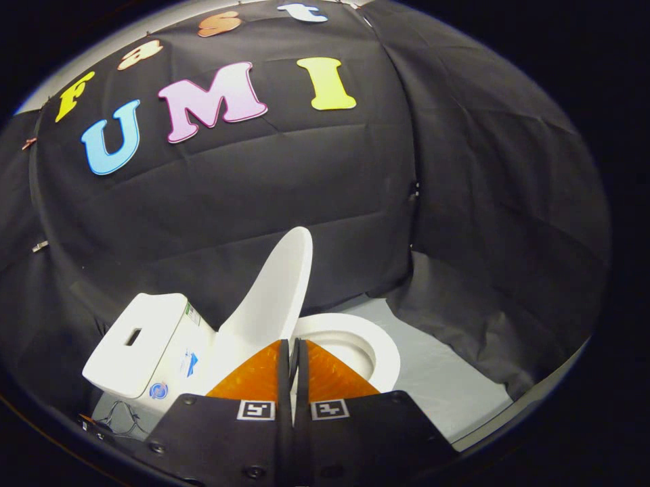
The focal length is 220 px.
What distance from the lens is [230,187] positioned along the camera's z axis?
0.675m

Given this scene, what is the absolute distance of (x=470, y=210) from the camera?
2.310 feet

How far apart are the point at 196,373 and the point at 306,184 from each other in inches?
28.04

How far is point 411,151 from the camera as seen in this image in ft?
2.608

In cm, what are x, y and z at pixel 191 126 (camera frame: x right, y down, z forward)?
(-43.4, -47.2, 55.5)

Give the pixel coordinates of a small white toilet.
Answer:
[173, 358]

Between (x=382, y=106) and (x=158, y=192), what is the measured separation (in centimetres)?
91.5

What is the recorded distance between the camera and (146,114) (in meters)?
0.470

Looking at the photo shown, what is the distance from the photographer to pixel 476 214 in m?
0.687

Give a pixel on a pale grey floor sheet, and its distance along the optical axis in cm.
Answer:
[444, 385], 58.5 cm

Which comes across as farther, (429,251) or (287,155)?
(429,251)

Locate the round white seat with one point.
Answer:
(383, 352)

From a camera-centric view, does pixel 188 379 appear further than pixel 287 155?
No

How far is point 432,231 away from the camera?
0.915 m

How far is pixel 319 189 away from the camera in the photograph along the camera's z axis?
0.752 m

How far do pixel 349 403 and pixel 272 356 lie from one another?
61 millimetres

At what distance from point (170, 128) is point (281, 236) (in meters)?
0.629

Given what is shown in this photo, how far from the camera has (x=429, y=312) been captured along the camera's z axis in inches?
37.23

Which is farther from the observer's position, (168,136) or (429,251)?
(429,251)

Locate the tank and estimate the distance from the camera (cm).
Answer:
(139,341), 27.9 cm

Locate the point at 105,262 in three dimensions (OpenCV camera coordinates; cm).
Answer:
(-96.6, 8.2, 62.2)
